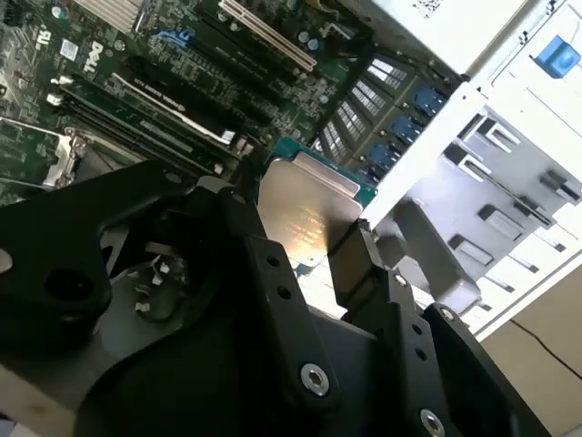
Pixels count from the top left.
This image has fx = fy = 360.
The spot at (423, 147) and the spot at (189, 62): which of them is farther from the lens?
The spot at (189, 62).
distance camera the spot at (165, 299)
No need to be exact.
40 cm.
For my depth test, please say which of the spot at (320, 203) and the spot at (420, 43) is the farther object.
The spot at (420, 43).
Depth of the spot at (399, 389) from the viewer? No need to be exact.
7 cm.
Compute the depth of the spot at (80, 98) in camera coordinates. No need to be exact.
30 cm.
